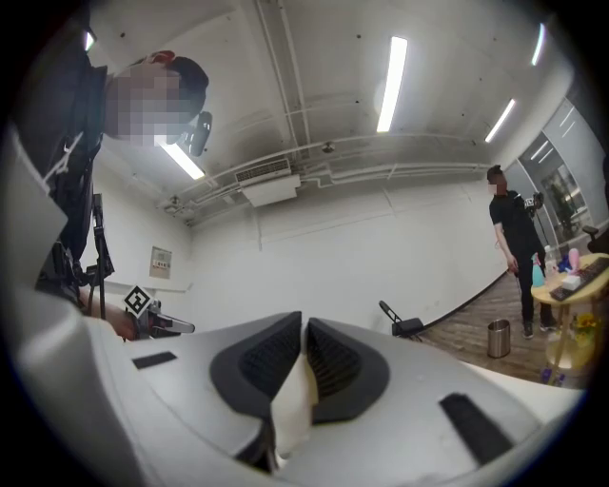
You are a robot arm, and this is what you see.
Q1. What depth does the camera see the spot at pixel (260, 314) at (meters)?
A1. 2.232 meters

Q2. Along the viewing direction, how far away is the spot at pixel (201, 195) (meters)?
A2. 2.480 meters

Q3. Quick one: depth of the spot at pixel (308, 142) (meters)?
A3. 2.161 meters

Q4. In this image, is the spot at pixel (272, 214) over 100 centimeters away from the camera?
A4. yep

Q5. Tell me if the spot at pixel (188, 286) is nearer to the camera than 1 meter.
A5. nope

